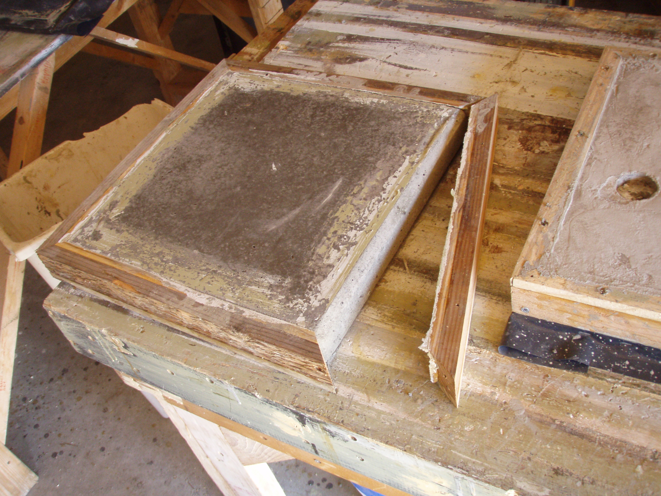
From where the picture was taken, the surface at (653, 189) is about 76.9 cm away.
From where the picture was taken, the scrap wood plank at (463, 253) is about 78.5 cm away.
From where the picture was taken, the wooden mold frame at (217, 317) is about 76.4 cm away.
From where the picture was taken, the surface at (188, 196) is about 87.8 cm away.
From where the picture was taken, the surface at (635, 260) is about 70.7 cm away.
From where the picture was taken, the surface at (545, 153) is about 94.5 cm away.
